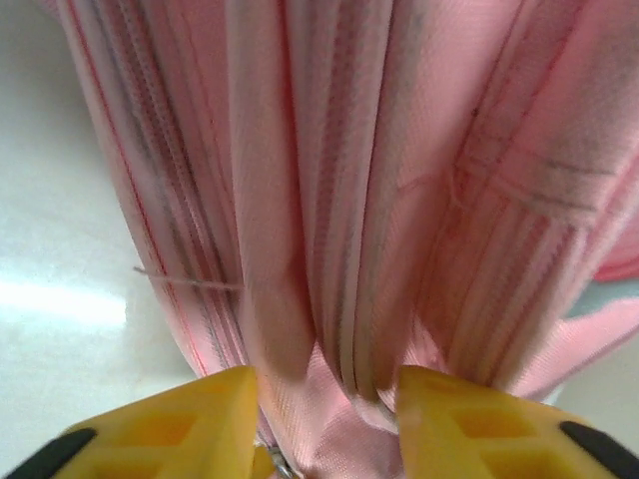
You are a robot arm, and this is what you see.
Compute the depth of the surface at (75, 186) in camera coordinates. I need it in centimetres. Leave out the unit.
12.5
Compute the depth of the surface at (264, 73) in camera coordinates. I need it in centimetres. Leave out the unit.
6.5
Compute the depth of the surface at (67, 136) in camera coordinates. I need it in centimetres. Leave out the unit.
11.8
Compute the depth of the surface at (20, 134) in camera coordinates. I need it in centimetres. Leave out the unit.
11.1
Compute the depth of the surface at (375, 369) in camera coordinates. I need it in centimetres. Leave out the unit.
8.8
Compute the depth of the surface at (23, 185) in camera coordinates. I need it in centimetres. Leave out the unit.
11.7
